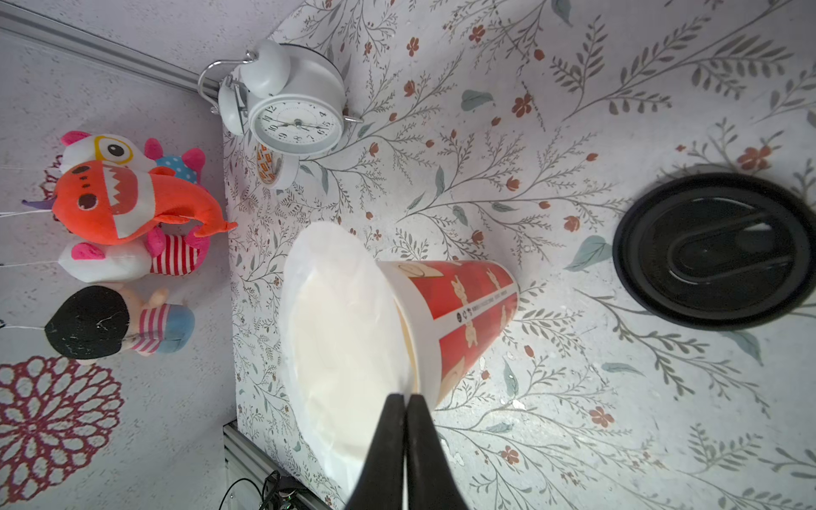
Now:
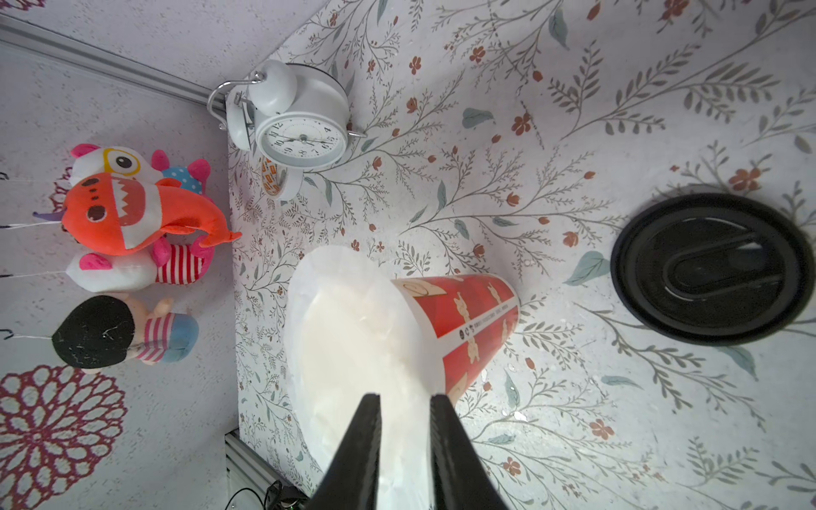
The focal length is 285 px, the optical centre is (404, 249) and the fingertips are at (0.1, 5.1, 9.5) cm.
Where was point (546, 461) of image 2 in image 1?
[544, 450]
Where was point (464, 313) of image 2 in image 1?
[462, 296]
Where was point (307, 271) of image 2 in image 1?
[300, 249]
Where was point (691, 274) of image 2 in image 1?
[696, 256]
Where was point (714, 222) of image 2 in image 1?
[722, 202]
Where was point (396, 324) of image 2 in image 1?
[387, 309]
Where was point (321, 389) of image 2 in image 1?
[315, 374]
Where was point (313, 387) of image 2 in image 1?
[306, 372]
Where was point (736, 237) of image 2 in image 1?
[744, 217]
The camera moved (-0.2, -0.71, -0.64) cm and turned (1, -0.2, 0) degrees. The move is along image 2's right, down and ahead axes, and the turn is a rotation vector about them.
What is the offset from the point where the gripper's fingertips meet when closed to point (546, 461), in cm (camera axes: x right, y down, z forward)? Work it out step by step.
Match in image 1: (544, 450)
Lens distortion: small
Without the rotation = (544, 450) rotated by (-1, 0.2, 0) degrees = (547, 458)
Shift in y = 458 - 461 = -3 px, too small to triangulate
Depth ≈ 24.5 cm
Right of the camera ≈ 12.2 cm
Down from the camera ≈ 17.0 cm
Offset = (right, down, depth) - fingertips = (12.2, 17.0, 24.5) - (0.1, 5.1, 9.5) = (12.1, 11.9, 15.0) cm
Is that point where the fingertips would close? no
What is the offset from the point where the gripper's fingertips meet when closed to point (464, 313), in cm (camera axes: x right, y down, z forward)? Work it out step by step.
Match in image 1: (462, 296)
Lens distortion: small, but non-square pixels can throw off triangulation
Depth ≈ 16.3 cm
Right of the camera ≈ 3.4 cm
Down from the camera ≈ 3.4 cm
Offset = (right, down, depth) - fingertips = (3.4, 3.4, 16.3) - (0.1, 5.1, 9.5) = (3.3, -1.7, 6.8) cm
Is that point where the fingertips would close? no
